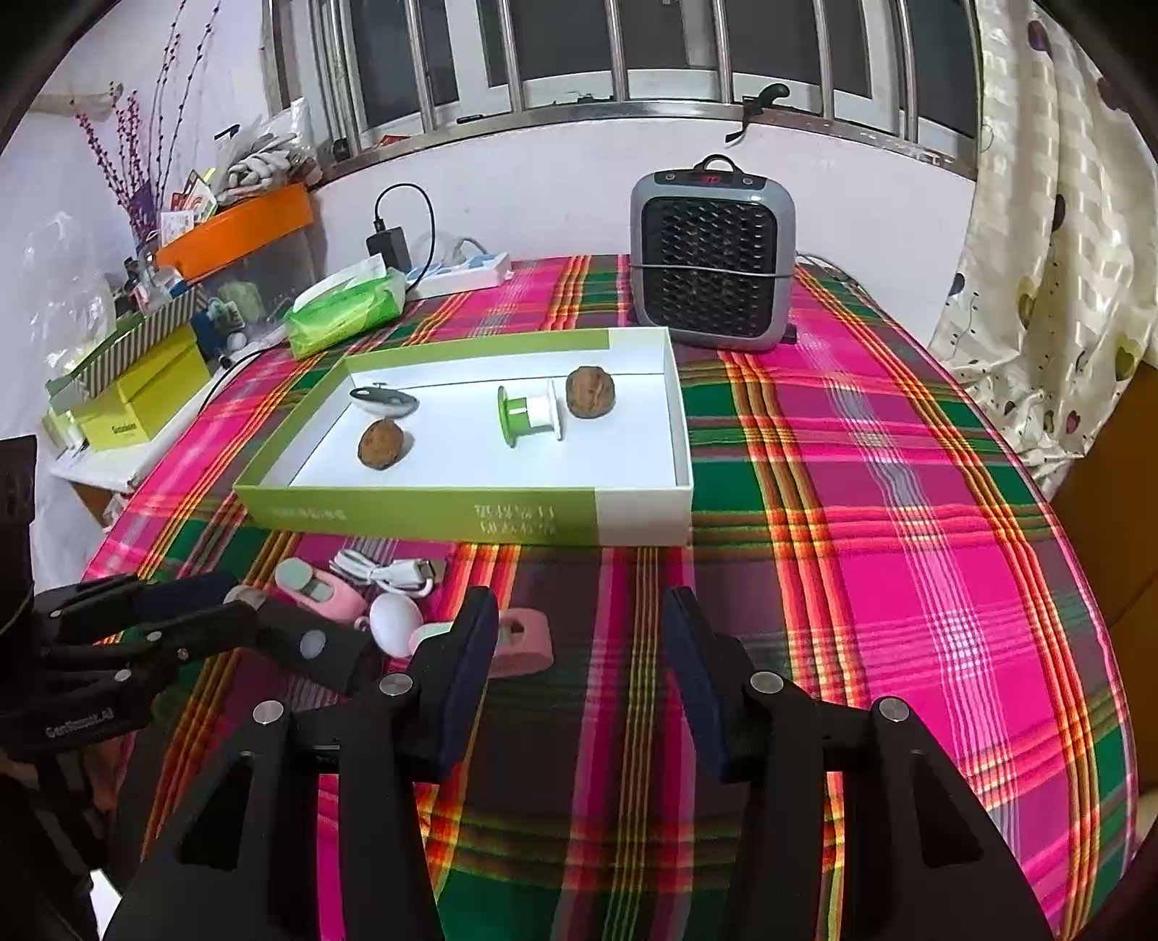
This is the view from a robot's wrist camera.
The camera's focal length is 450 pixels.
**Question:** Starting a slow downward pan at the top of the picture, which would a viewer see before the other: the grey heater or the walnut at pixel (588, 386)?
**Answer:** the grey heater

**Question:** If this image were a map with north pointing down, which of the walnut or the grey heater would lie further north?
**Answer:** the walnut

